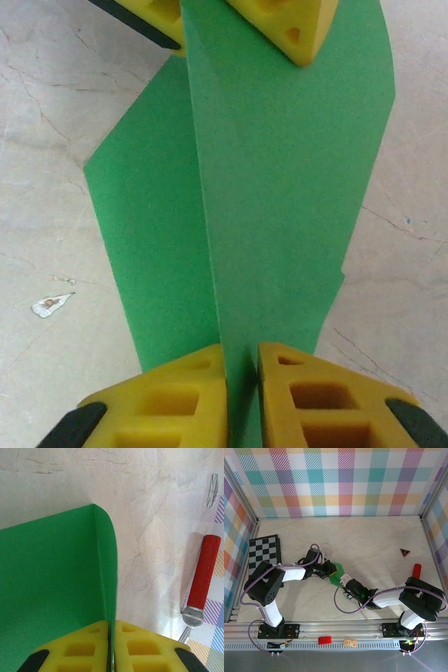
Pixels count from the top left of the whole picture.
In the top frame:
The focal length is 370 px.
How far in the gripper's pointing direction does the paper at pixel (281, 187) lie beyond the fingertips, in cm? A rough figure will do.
5cm
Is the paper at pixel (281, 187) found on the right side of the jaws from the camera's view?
yes
